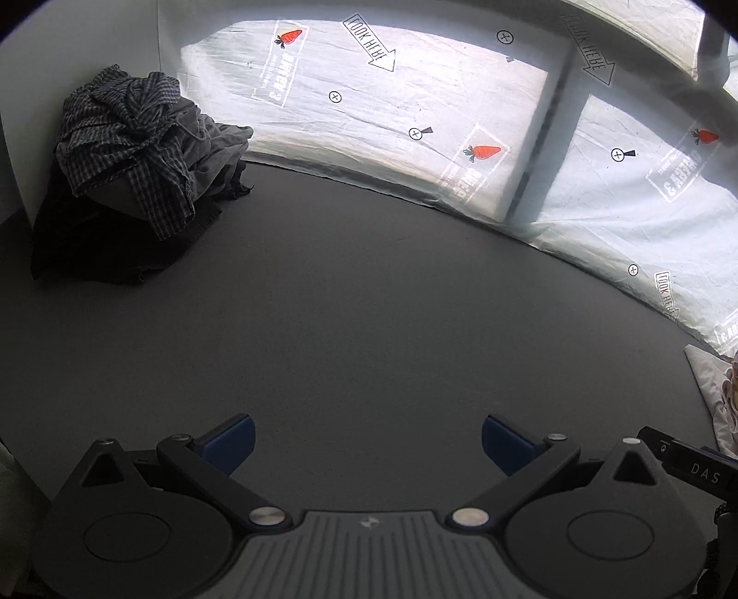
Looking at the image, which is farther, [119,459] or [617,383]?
[617,383]

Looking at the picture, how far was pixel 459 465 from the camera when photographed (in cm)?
33.0

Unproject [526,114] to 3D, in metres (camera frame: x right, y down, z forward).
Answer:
(0.293, -0.408, 0.490)

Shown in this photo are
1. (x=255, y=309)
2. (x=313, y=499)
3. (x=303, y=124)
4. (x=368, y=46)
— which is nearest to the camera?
(x=313, y=499)

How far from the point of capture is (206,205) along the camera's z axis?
1.698ft

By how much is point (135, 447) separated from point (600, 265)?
882 millimetres

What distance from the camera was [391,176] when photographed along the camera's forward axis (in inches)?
27.58

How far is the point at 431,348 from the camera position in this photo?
42.7cm

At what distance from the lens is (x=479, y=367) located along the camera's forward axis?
41.9 centimetres

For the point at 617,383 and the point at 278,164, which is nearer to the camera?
the point at 617,383

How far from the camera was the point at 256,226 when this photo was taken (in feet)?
1.79

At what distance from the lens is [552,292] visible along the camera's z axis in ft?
1.85

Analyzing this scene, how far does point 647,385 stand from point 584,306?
195 millimetres

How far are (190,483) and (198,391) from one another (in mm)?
298

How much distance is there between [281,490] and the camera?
0.940ft

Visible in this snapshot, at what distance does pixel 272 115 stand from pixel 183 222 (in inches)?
17.89

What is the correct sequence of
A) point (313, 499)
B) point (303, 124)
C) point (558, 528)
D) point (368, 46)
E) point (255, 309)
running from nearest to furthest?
1. point (558, 528)
2. point (313, 499)
3. point (255, 309)
4. point (368, 46)
5. point (303, 124)

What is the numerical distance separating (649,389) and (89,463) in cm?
68.3

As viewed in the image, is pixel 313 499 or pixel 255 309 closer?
pixel 313 499

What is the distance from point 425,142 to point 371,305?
40.9 cm

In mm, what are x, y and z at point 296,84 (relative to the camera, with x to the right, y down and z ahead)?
(-156, -555, 598)

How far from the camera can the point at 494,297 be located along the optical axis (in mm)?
518

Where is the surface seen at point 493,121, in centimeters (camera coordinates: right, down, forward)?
(23.7, -40.7, 52.9)
